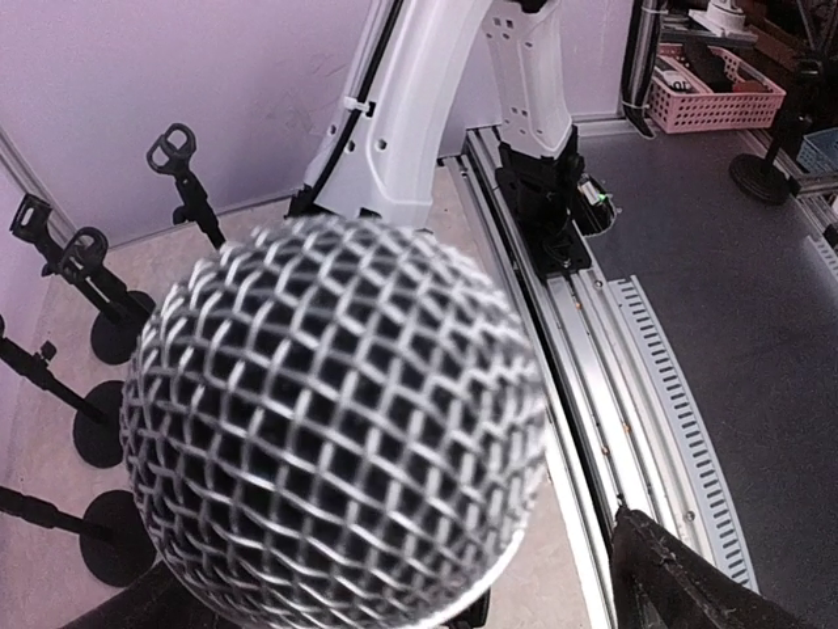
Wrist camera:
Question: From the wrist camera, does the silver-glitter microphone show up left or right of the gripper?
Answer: Left.

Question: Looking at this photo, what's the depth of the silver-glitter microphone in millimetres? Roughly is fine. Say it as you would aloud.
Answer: Fifty-one millimetres.

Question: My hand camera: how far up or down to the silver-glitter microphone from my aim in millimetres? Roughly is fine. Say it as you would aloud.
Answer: Up fifty-five millimetres.

